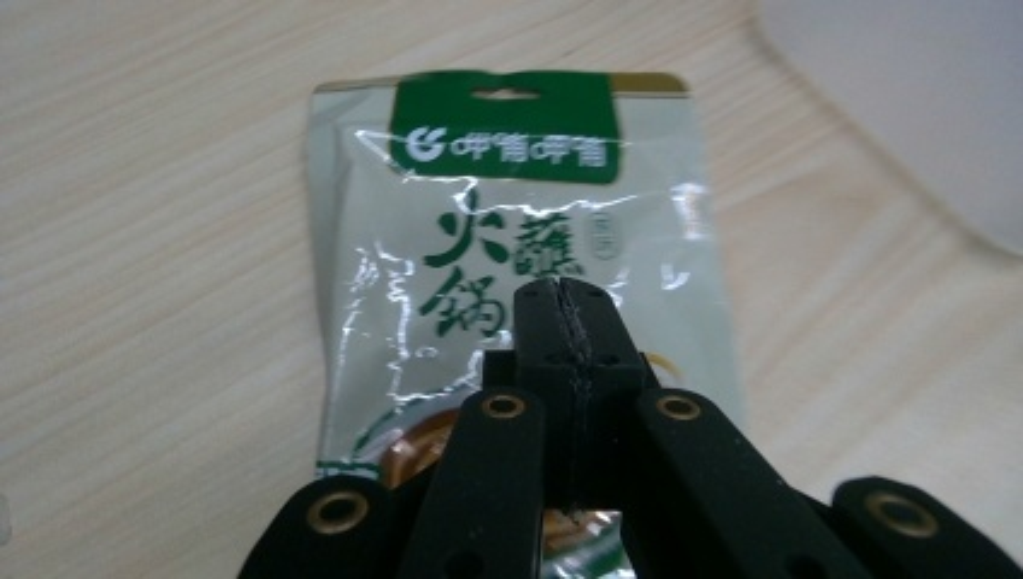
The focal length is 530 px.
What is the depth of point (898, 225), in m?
0.165
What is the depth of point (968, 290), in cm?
15.7
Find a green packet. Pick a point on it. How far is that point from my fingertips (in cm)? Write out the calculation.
Where the fingertips would meet: at (556, 324), depth ≈ 11.4 cm
Green packet: at (498, 179), depth ≈ 16.1 cm
Forward = object depth − fingertip depth = 16.1 − 11.4 = 4.7 cm
Right of the fingertips ≈ -1.4 cm
Down from the fingertips ≈ -4.1 cm
Straight-line distance = √(forward² + right² + down²) = √(4.7² + (-1.4)² + (-4.1)²) = 6.4 cm
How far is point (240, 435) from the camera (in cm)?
14.4
